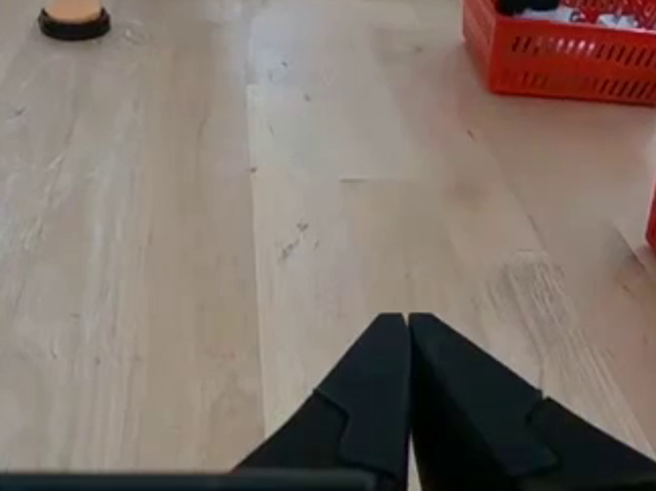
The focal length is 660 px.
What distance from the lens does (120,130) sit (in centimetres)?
36.2

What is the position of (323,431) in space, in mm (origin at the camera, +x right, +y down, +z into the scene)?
(0, 18, 67)

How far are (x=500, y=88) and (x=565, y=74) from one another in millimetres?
43

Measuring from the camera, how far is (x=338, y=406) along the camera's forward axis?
0.07 m

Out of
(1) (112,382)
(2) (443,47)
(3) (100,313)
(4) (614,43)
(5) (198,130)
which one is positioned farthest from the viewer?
(2) (443,47)

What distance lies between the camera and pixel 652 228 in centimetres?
32.5

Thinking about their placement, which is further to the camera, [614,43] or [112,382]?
[614,43]

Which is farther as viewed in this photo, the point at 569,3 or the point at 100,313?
the point at 569,3

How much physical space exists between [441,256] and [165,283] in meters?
0.13

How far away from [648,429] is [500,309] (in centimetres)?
7.4

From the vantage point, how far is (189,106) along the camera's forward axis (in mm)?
388

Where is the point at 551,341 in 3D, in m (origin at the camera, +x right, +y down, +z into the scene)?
(0.094, 0.041, 0.278)

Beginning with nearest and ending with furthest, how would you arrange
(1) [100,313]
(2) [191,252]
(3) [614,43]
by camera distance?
(1) [100,313]
(2) [191,252]
(3) [614,43]

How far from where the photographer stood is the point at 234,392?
24.2 centimetres

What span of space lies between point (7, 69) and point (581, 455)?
0.42 metres

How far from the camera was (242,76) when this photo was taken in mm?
424

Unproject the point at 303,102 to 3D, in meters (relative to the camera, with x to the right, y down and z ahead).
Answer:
(-0.015, -0.089, 0.407)

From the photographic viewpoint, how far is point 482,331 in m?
0.28

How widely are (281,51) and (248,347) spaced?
26.3 centimetres

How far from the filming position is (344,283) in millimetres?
291

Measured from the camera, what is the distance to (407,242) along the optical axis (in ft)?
1.04

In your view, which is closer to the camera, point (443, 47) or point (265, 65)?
point (265, 65)

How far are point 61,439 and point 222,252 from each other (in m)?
0.11
